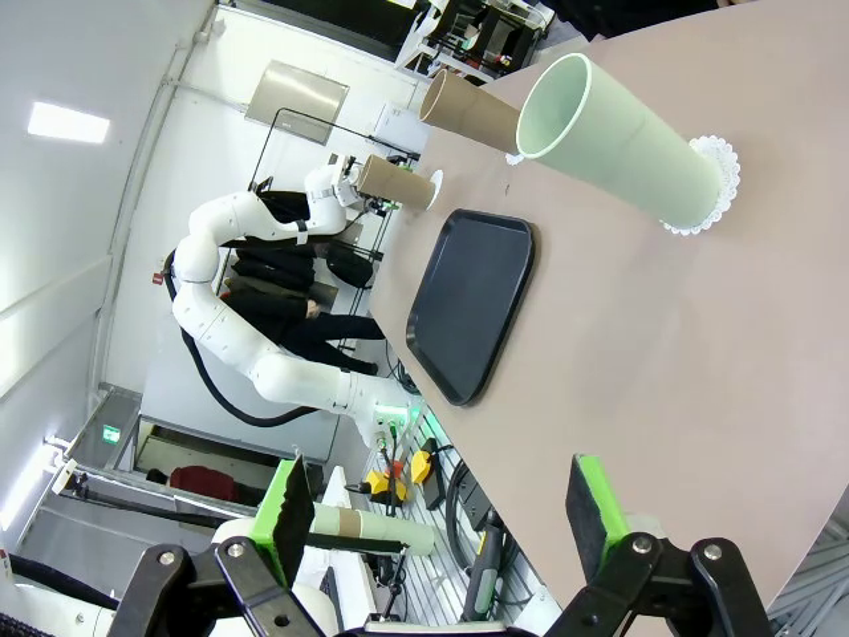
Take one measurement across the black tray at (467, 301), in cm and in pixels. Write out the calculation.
True size ≈ 26.3 cm
Opposite edges: (436, 383), (498, 217)
Size in the image = √((498 − 436)² + (383 − 217)²) = 177 px
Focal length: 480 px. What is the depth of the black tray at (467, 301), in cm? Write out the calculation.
Distance from the camera = focal length × true size / size in the image = 480 × 26.3 / 177 = 71.3 cm
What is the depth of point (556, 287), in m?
0.522
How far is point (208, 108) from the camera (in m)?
3.711
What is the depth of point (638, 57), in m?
0.464
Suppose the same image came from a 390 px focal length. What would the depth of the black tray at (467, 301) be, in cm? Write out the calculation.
Distance from the camera = focal length × true size / size in the image = 390 × 26.3 / 177 = 57.9 cm
